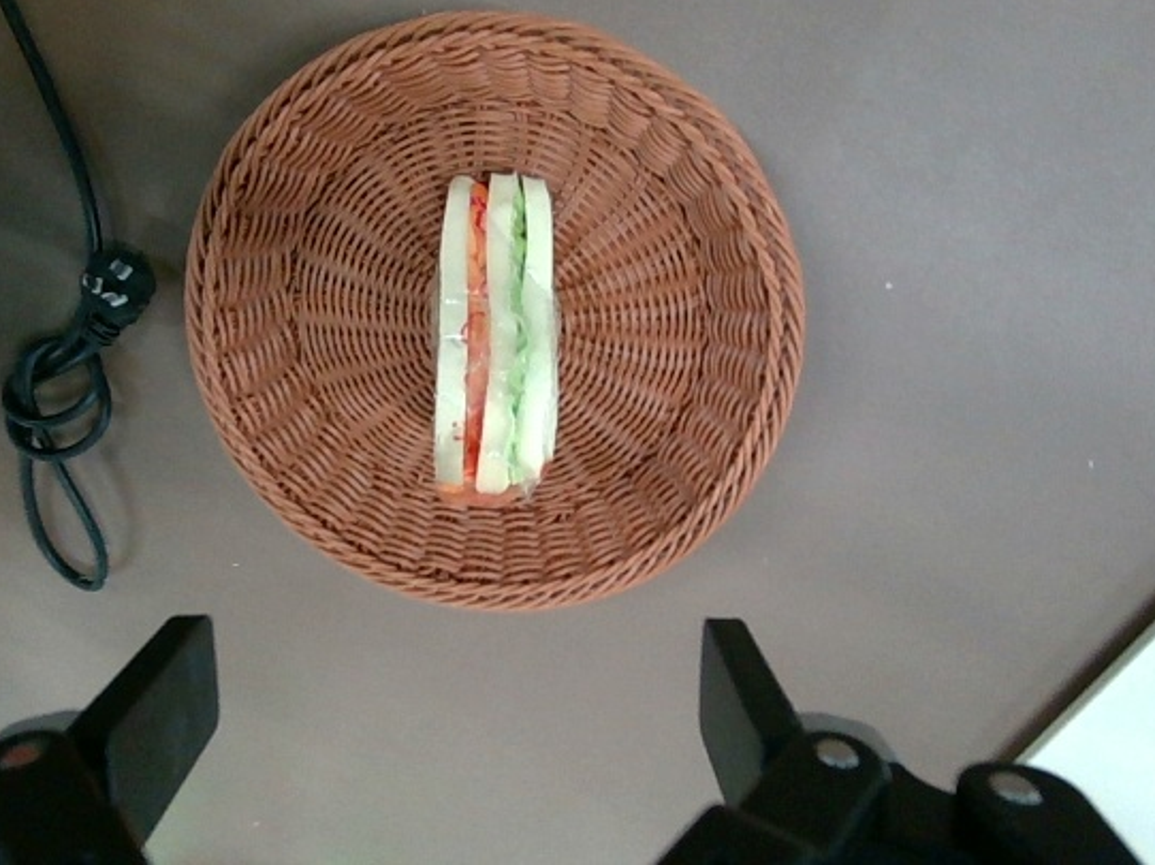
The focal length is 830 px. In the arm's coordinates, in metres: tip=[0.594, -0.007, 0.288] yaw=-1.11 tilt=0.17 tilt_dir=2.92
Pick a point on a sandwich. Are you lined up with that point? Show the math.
Sandwich: at (498, 336)
Where the gripper would land: (546, 346)
Offset right in the image ~ -0.020 m
Offset up in the image ~ 0.004 m
Image right, in the arm's axes = (cos(yaw), sin(yaw)) = (cos(-1.11), sin(-1.11)) = (0.445, -0.896)
Image up, in the arm's axes = (-sin(yaw), cos(yaw)) = (0.896, 0.445)
Move = offset right * image right + offset up * image up = -0.020 * (0.445, -0.896) + 0.004 * (0.896, 0.445) = (-0.005, 0.020) m
Goal = tip + move = (0.594, -0.007) + (-0.005, 0.020) = (0.589, 0.013) m
Length of the move = sqrt((-0.005)**2 + 0.020**2) = 0.021 m
Lined up (within 0.02 m)? 0.021 >= 0.02, so no
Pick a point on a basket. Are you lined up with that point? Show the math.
Basket: at (692, 203)
Where the gripper would land: (546, 346)
Offset right in the image ~ 0.066 m
Offset up in the image ~ 0.053 m
Image right, in the arm's axes = (cos(yaw), sin(yaw)) = (cos(-1.11), sin(-1.11)) = (0.445, -0.896)
Image up, in the arm's axes = (-sin(yaw), cos(yaw)) = (0.896, 0.445)
Move = offset right * image right + offset up * image up = 0.066 * (0.445, -0.896) + 0.053 * (0.896, 0.445) = (0.077, -0.036) m
Goal = tip + move = (0.594, -0.007) + (0.077, -0.036) = (0.671, -0.043) m
Length of the move = sqrt(0.077**2 + (-0.036)**2) = 0.085 m
Lined up (within 0.02 m)? 0.085 >= 0.02, so no
